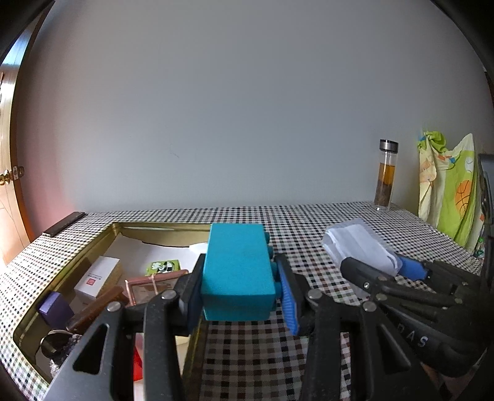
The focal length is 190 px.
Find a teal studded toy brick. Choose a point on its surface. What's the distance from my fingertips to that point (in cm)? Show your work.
Where the fingertips would meet: at (241, 259), depth ≈ 13.1 cm
Teal studded toy brick: at (237, 288), depth ≈ 8.9 cm
Ahead = object depth − fingertip depth = 8.9 − 13.1 = -4.2 cm
Right of the fingertips ≈ -0.2 cm
Down from the fingertips ≈ 0.4 cm
Distance = √(ahead² + right² + down²) = √((-4.2)² + (-0.2)² + 0.4²) = 4.2 cm
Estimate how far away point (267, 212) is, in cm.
46.1
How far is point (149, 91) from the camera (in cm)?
37.9
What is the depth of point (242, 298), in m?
0.09
